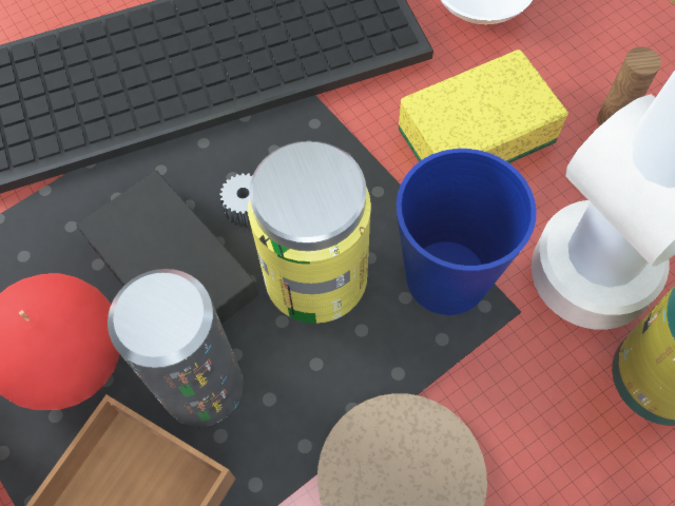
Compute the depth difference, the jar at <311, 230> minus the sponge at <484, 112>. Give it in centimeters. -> -13.8 cm
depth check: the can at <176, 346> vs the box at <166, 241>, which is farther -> the box
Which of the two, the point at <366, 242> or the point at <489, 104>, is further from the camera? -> the point at <489, 104>
